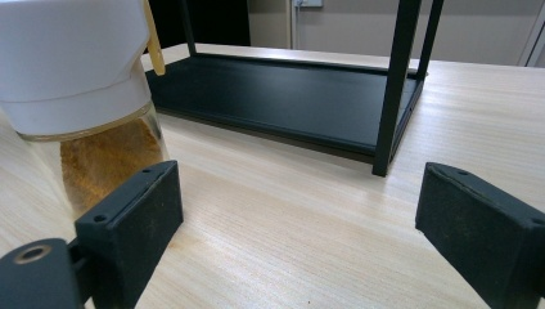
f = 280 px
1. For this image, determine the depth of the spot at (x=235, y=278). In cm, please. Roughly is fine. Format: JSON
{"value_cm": 17}
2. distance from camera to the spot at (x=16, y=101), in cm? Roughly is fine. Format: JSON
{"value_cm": 14}
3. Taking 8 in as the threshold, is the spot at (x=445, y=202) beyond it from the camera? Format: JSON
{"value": false}
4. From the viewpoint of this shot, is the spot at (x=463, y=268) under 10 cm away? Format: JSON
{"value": true}
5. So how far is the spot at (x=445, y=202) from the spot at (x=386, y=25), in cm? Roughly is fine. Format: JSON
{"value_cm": 160}
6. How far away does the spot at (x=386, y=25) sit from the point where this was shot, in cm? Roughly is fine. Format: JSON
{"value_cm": 143}
